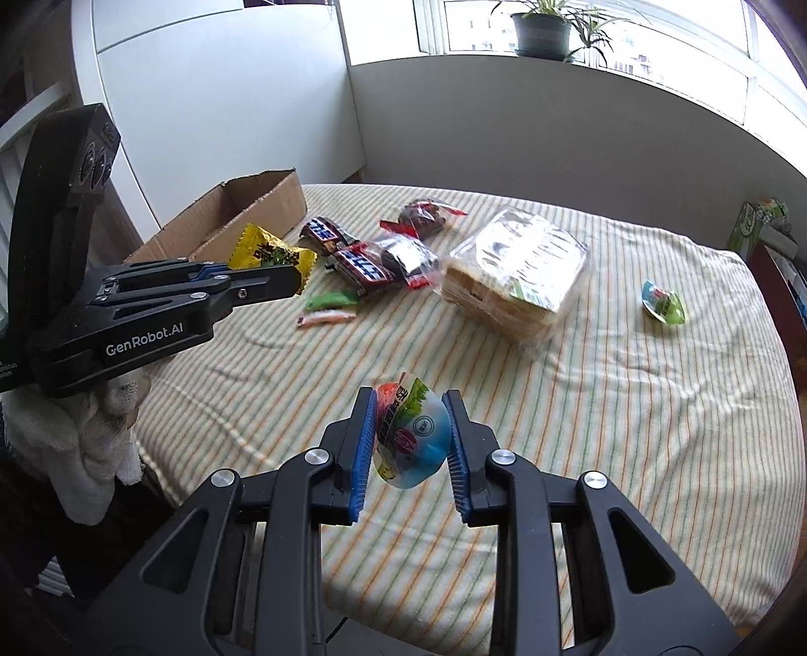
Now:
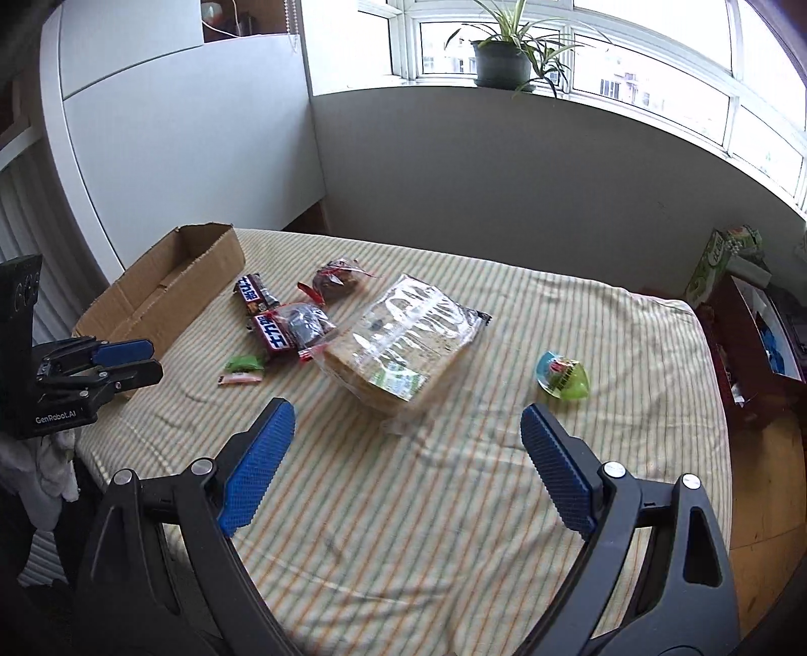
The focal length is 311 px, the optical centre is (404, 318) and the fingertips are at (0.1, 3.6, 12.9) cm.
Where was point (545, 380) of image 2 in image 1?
[651, 305]
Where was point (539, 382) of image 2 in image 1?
[647, 308]
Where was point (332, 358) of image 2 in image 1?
[461, 275]
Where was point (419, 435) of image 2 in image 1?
[551, 359]
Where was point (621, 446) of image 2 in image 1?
[717, 371]
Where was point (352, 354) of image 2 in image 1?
[482, 272]
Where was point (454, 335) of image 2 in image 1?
[572, 258]
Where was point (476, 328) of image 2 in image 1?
[586, 256]
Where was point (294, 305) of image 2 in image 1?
[383, 239]
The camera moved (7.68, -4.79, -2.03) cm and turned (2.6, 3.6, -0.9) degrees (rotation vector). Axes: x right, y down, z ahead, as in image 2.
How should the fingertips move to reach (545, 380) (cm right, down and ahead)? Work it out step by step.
Match in image 1: (651, 305)
Lens distortion: too large to triangulate
Depth by eye ≈ 22.9 cm
Right of the camera ≈ 11.4 cm
Down from the camera ≈ 5.0 cm
From the fingertips = (right, down, depth) − fingertips = (11.4, 5.0, 22.9) − (0.1, 3.6, 12.9) = (11.3, 1.4, 10.0) cm
Is that point where the fingertips would close? no
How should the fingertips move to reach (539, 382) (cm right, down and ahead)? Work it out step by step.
Match in image 1: (647, 308)
Lens distortion: too large to triangulate
Depth by eye ≈ 22.9 cm
Right of the camera ≈ 10.9 cm
Down from the camera ≈ 5.1 cm
From the fingertips = (right, down, depth) − fingertips = (10.9, 5.1, 22.9) − (0.1, 3.6, 12.9) = (10.8, 1.5, 10.0) cm
Is that point where the fingertips would close? no
